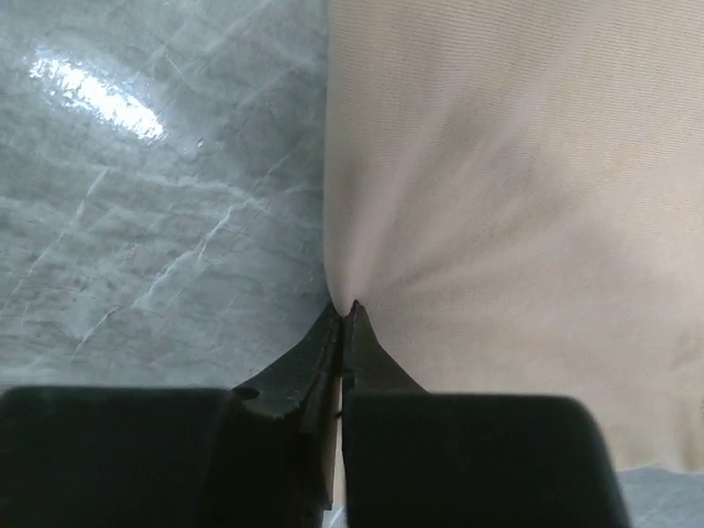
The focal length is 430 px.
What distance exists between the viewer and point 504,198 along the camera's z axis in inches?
5.59

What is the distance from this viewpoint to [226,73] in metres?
0.109

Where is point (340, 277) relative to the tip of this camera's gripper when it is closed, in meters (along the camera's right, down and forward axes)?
(-0.001, -0.013, -0.006)

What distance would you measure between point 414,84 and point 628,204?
0.091 m

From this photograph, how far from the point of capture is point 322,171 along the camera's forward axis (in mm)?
126

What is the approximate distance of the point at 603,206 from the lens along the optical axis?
0.151 meters

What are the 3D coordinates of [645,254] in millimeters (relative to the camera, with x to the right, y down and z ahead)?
(109, -3, 165)

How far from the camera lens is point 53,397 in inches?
1.32

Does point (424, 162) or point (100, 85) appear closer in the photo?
point (100, 85)

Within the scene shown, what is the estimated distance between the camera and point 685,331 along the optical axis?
7.47 inches

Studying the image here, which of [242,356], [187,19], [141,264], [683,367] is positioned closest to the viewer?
[187,19]

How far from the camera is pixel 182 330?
0.143 meters

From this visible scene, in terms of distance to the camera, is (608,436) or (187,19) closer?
(187,19)

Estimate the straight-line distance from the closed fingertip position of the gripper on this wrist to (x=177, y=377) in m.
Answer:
0.063

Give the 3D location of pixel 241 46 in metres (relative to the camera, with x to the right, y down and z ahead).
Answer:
(-0.030, -0.054, 0.107)

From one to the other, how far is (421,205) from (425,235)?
1.1cm

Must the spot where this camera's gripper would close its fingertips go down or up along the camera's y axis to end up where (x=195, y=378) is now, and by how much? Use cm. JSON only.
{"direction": "down", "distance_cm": 2.3}

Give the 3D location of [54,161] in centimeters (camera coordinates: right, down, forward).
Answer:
(-8.0, -2.6, 11.1)

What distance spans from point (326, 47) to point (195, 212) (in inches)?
2.30

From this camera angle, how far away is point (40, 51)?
10.0cm

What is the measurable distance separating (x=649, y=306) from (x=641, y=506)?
0.564 feet

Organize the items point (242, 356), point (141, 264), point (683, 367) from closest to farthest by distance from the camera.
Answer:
point (141, 264) → point (242, 356) → point (683, 367)

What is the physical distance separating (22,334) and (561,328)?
0.191 m

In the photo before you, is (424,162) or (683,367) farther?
(683,367)

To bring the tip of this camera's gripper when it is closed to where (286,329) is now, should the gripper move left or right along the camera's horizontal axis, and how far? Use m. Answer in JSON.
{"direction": "left", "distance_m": 0.021}

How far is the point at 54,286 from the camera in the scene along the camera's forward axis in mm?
127

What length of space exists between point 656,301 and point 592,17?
119 mm
